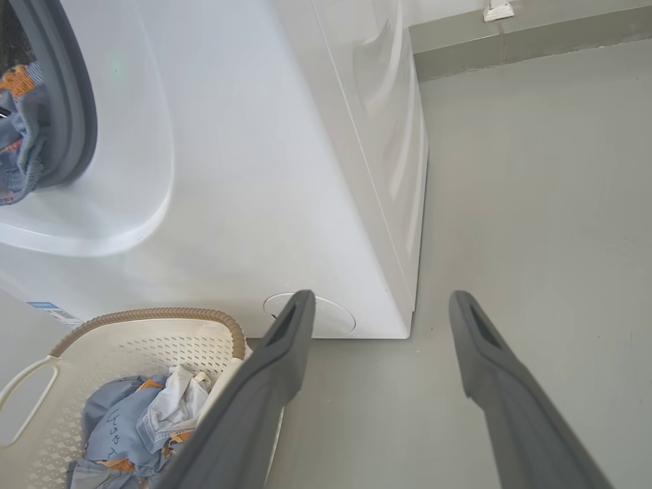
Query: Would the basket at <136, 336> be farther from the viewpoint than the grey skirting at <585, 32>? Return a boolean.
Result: false
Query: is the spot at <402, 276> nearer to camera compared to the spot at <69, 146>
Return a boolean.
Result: false
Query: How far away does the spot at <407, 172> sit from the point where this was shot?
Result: 427 millimetres
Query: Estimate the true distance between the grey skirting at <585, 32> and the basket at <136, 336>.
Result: 1002 millimetres
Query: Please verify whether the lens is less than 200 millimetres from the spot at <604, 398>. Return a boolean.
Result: false
